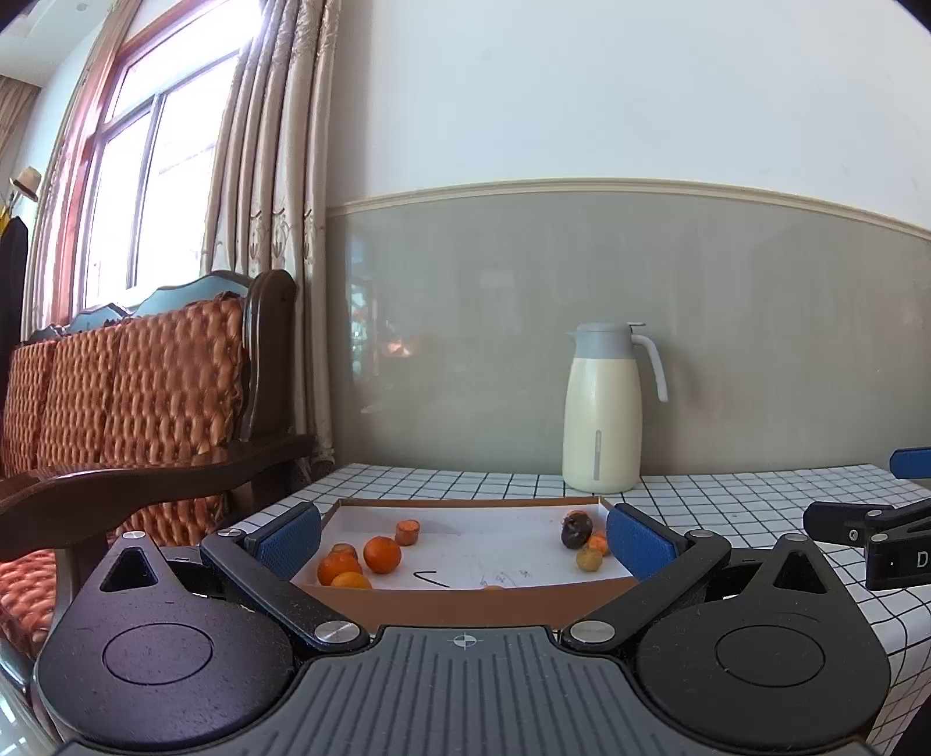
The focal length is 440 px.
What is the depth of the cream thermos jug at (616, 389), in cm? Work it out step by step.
Physical size ≈ 27.1 cm
Endpoints: (612, 492), (620, 323)
Size in the image = √((620 - 612)² + (492 - 323)²) = 169 px
Distance from the camera = focal length · physical size / size in the image = 440 · 27.1 / 169 = 70.6 cm
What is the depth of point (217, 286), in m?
0.83
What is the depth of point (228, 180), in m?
0.82
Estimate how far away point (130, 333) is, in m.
0.85
